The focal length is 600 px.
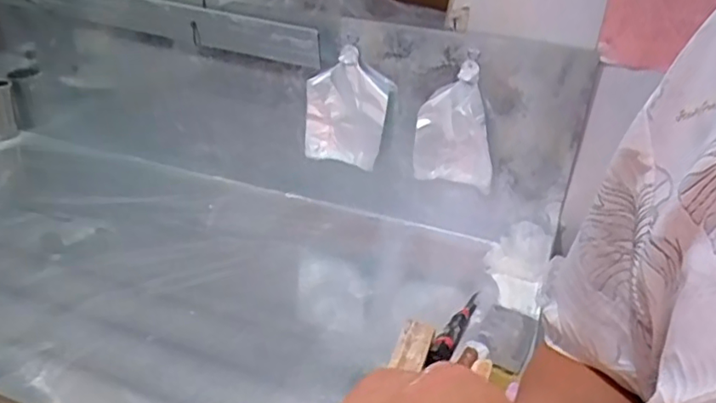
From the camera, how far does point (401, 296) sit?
1452 millimetres

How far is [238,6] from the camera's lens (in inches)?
57.60

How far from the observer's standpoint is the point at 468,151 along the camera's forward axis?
139.8 cm

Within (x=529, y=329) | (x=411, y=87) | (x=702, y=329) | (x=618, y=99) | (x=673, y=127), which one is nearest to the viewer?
(x=702, y=329)

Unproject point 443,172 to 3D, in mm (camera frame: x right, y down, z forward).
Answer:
(205, -70, 1431)

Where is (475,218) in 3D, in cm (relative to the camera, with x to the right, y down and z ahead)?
(29.2, 4.3, 148.1)

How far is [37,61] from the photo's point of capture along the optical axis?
1829 mm

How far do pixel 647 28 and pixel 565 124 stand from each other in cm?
29.5

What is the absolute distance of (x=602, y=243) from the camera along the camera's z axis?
0.316 meters

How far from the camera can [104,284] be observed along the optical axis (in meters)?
1.155

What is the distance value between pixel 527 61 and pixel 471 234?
434mm

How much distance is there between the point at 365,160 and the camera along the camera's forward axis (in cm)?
147.8

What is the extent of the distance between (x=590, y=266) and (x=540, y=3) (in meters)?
1.091

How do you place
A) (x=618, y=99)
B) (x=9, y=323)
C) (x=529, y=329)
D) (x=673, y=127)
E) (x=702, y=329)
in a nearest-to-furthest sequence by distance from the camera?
(x=702, y=329)
(x=673, y=127)
(x=9, y=323)
(x=529, y=329)
(x=618, y=99)

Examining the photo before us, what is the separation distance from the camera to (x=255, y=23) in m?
1.465

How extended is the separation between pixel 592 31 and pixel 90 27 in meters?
1.307

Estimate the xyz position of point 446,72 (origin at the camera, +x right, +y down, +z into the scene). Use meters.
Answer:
(0.202, -0.295, 1.371)

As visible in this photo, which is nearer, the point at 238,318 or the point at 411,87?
the point at 238,318

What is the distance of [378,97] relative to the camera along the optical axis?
4.765 ft

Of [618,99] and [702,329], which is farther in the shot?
[618,99]

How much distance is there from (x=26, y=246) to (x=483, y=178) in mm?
1019

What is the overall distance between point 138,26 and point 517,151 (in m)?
0.994
